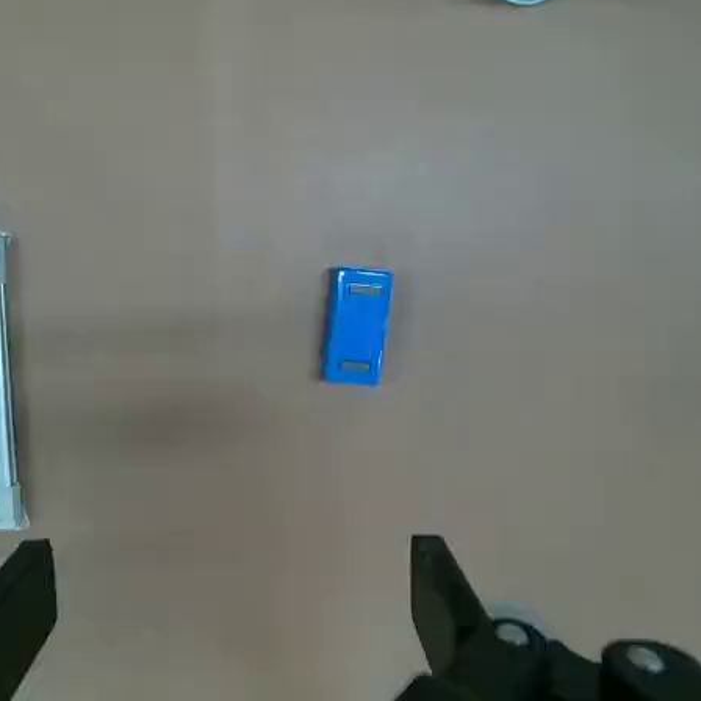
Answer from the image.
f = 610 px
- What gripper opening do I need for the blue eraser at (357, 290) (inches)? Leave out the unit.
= 2.2
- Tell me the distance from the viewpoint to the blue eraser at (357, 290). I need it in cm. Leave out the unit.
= 55.6
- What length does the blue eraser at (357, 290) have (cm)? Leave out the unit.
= 10.5
